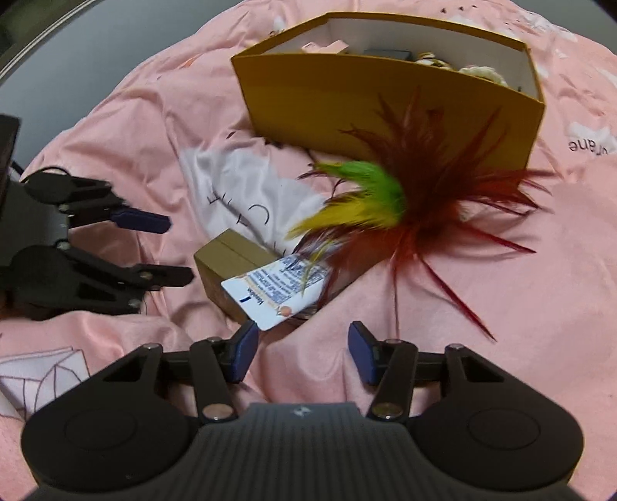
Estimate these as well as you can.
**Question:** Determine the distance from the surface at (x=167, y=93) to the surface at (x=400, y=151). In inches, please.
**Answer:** about 11.0 inches

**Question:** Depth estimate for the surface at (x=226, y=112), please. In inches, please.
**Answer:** about 12.0 inches

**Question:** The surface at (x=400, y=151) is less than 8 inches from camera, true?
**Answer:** yes

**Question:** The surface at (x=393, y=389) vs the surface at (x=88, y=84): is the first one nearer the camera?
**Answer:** yes

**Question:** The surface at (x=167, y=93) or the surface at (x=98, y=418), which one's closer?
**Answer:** the surface at (x=98, y=418)

